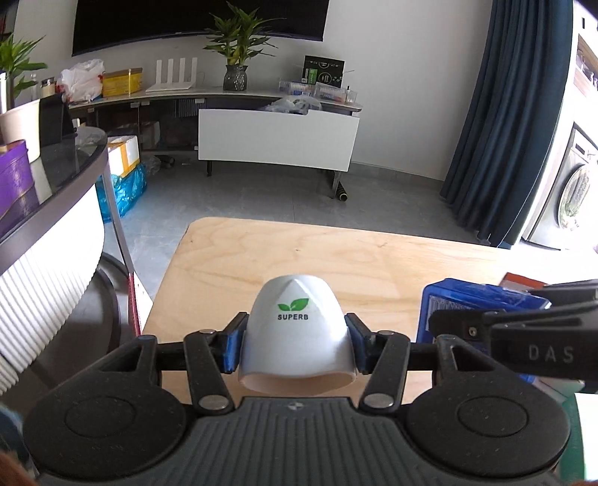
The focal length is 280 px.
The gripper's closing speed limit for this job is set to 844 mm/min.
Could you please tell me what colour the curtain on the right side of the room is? The curtain is dark blue.
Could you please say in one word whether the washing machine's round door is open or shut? Shut
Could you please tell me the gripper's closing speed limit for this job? The closing speed limit is 844 mm/min.
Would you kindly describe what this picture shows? A black gripper holds a white object with a green leaf logo over a light wooden tabletop, with a living room containing a TV stand, plants and a washing machine behind it.
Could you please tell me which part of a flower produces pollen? The anther, part of the stamen
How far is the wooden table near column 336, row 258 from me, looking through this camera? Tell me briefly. 0.302 m, roughly.
